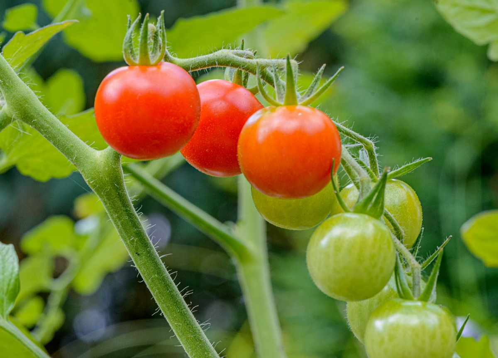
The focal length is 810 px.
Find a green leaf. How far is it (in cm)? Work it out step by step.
Pixel: (216, 29)
Endpoints: (169, 43), (282, 11)
Apparent span = sqrt((282 - 169)**2 + (43 - 11)**2) = 117 px
Actual span ~ 4.9 cm
Distance from the camera = focal length * actual span / apparent span = 810 * 4.9 / 117 = 33.9 cm
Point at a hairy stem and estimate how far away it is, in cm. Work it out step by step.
Pixel: (229, 62)
Endpoints: (164, 58), (296, 64)
Apparent span = sqrt((296 - 164)**2 + (64 - 58)**2) = 132 px
Actual span ~ 3.6 cm
Distance from the camera = focal length * actual span / apparent span = 810 * 3.6 / 132 = 22.1 cm
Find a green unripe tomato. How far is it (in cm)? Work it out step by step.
Pixel: (351, 256)
Endpoints: (314, 281), (388, 231)
Apparent span = sqrt((388 - 314)**2 + (281 - 231)**2) = 89 px
Actual span ~ 2.2 cm
Distance from the camera = focal length * actual span / apparent span = 810 * 2.2 / 89 = 20.0 cm
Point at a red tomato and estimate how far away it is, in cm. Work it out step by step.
Pixel: (147, 110)
Endpoints: (95, 118), (199, 102)
Apparent span = sqrt((199 - 95)**2 + (118 - 102)**2) = 105 px
Actual span ~ 2.8 cm
Distance from the camera = focal length * actual span / apparent span = 810 * 2.8 / 105 = 21.6 cm
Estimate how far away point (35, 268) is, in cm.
46.7
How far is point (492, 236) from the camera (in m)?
0.351
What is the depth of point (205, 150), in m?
0.237
